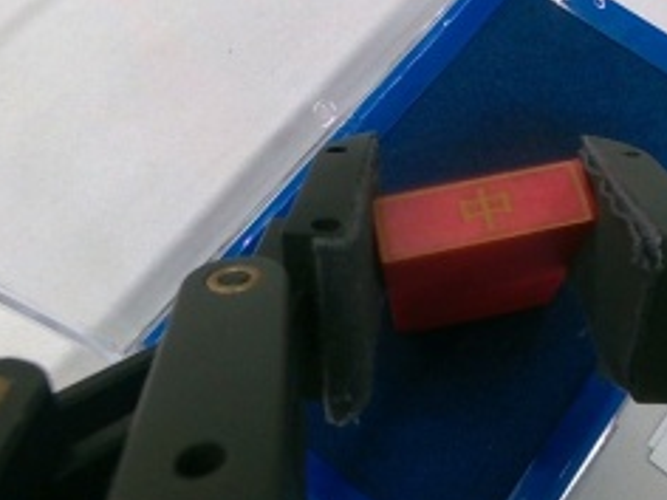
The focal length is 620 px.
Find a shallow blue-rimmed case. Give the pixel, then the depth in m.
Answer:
(628,77), 0.136 m

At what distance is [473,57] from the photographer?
0.465 ft

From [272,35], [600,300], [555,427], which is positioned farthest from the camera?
[272,35]

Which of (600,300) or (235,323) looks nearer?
(235,323)

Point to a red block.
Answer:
(479,247)

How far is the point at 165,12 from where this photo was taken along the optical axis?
0.569ft

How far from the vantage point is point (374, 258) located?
0.317ft

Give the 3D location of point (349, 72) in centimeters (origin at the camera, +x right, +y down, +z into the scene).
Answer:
(0.5, -4.7, 16.1)

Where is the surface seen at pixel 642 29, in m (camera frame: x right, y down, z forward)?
(0.074, -0.053, 0.137)

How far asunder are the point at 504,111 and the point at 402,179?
0.03 meters

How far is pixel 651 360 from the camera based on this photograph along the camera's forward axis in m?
0.08

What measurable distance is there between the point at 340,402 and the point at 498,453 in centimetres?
4.4

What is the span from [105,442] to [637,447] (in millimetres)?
106

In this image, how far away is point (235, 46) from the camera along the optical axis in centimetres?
16.8

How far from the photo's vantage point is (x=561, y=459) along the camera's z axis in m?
0.11

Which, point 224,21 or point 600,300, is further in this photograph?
point 224,21

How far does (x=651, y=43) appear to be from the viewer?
13.7 cm

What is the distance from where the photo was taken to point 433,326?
12.4cm

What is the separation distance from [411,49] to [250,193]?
0.05 metres
